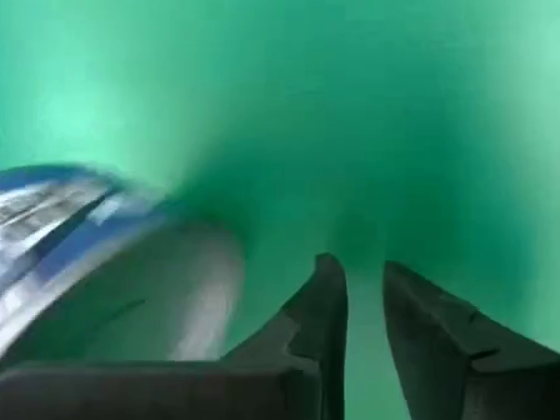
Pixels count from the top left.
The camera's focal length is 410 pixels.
Calculate the distance from pixel 394,273 to the blue-sided can at 38,255.
The distance is about 3 in.
Is pixel 239,139 nearer than 10 in to the camera or not? Answer yes or no.
Yes
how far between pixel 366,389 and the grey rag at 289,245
I can't see the grey rag here.
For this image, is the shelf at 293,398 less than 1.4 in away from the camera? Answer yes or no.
I don't see the shelf anywhere in the frame.
